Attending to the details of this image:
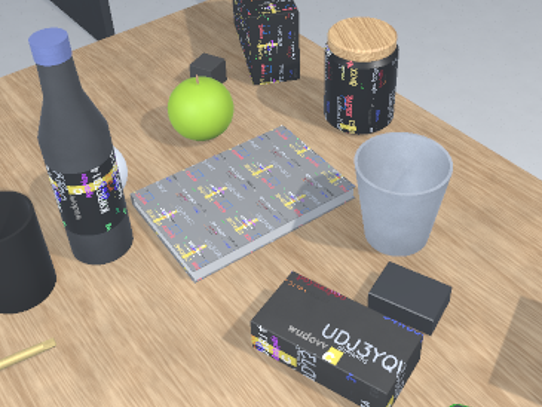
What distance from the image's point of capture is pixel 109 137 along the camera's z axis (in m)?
0.63

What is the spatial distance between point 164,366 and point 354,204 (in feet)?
0.84

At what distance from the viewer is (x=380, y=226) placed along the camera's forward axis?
0.66 metres

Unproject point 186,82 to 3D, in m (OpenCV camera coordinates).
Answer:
(-0.094, -0.135, 0.800)

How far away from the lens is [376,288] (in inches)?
25.00

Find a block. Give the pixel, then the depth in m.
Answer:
[208, 67], 0.883 m

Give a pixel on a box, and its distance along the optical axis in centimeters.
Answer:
(337,342), 58.0 centimeters

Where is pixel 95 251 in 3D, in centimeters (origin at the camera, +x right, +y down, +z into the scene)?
(-16.4, 4.5, 68.6)

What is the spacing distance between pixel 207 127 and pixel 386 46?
0.21 metres

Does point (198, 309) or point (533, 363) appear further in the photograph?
point (198, 309)

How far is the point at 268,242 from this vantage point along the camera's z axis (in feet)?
2.32

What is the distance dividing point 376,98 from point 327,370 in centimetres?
33.3

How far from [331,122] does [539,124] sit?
1449 millimetres

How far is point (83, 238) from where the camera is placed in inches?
26.54

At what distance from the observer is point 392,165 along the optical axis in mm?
700

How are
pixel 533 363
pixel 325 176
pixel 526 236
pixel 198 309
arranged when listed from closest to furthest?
pixel 533 363 → pixel 198 309 → pixel 526 236 → pixel 325 176

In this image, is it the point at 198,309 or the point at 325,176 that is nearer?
the point at 198,309

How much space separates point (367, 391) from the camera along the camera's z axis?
1.833 ft

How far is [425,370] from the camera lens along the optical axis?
599 millimetres
